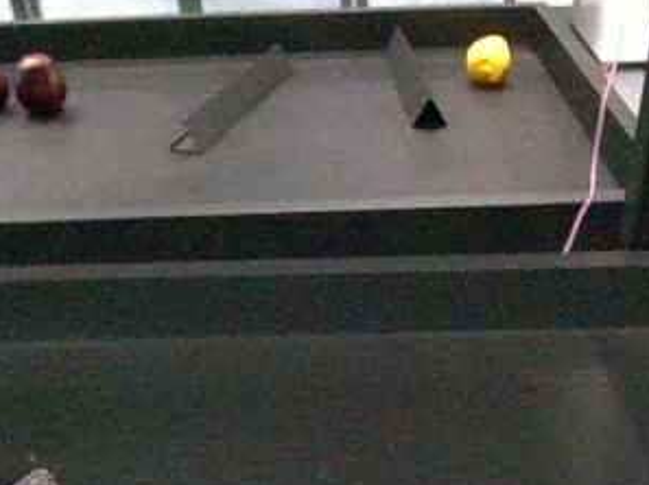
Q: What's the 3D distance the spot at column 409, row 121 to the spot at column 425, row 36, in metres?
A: 0.34 m.
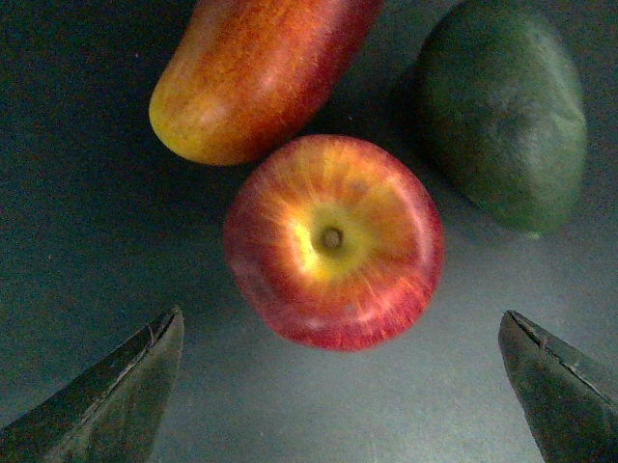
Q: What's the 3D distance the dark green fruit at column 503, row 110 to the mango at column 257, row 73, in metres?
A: 0.09 m.
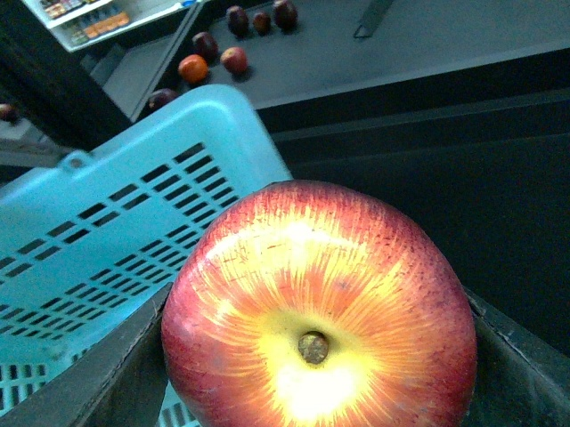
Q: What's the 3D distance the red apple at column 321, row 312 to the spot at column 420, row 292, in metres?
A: 0.02 m.
